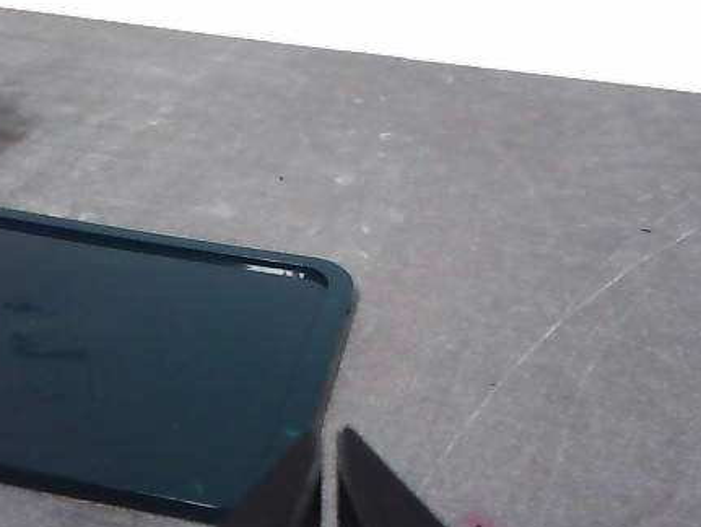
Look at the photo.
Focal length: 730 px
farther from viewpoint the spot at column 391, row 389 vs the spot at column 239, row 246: spot at column 239, row 246
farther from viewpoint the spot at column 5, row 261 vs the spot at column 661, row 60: spot at column 661, row 60
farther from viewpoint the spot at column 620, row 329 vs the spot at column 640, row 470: spot at column 620, row 329
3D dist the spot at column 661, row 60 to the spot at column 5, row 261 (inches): 24
